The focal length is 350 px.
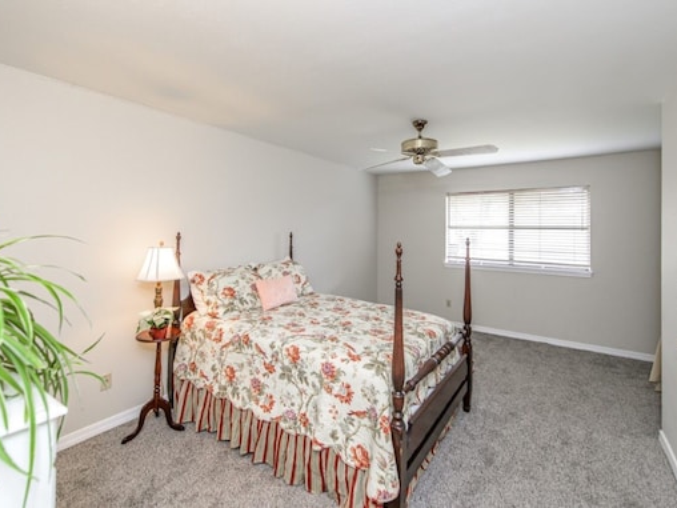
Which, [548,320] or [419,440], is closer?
[419,440]

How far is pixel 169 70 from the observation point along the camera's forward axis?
2.16 meters

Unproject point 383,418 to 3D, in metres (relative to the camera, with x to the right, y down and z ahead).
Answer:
(0.23, 0.84, 1.81)

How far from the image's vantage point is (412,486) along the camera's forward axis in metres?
2.03

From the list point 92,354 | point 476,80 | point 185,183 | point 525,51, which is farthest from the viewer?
point 185,183

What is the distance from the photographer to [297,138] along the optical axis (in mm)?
3618

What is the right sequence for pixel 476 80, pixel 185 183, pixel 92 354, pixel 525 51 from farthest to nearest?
pixel 185 183 → pixel 92 354 → pixel 476 80 → pixel 525 51

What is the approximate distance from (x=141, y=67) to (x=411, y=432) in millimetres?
2608

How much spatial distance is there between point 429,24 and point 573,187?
12.1 ft

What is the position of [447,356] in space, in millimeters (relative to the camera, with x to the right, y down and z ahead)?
(761, 717, 2462)

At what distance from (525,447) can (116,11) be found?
3417 millimetres

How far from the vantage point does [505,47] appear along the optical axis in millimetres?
1806

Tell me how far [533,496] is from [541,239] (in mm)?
3434

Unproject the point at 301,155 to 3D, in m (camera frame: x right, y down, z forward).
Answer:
(-0.44, -1.20, 4.32)

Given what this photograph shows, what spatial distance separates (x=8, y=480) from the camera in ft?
2.68

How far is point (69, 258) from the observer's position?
2462mm

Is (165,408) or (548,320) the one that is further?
(548,320)

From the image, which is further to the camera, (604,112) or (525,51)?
(604,112)

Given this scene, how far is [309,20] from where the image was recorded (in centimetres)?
162

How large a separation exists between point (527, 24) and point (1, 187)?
3023 millimetres

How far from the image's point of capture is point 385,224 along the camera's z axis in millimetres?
5810

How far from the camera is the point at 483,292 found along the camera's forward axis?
503cm

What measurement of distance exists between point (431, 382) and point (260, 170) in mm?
2699
